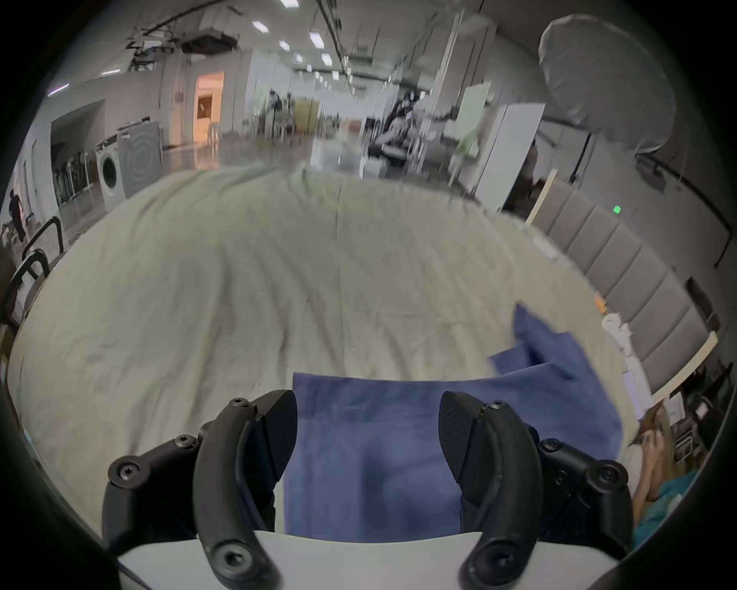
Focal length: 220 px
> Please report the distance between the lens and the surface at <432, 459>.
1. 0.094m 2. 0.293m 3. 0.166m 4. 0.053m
3.
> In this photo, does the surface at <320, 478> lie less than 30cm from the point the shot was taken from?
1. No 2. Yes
2.
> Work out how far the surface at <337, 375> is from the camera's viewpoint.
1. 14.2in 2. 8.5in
2.
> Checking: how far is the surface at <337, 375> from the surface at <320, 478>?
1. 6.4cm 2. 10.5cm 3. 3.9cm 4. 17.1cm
2.
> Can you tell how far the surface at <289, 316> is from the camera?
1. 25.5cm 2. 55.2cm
1.
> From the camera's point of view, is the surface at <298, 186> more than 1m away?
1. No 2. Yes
1.
